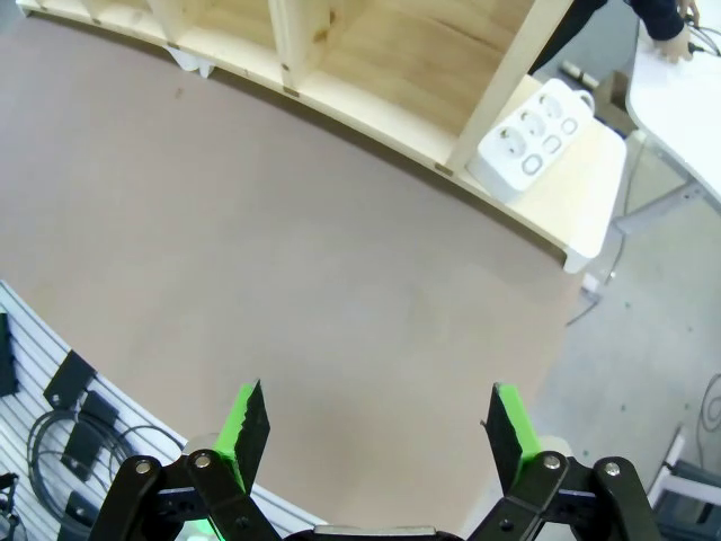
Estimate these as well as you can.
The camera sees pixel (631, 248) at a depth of 150 cm.
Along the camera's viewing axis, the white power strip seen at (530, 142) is 40 cm out.
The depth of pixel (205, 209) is 46 cm.
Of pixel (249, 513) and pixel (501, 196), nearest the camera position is pixel (249, 513).
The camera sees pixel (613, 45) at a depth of 144 cm.
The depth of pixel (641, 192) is 159 cm.
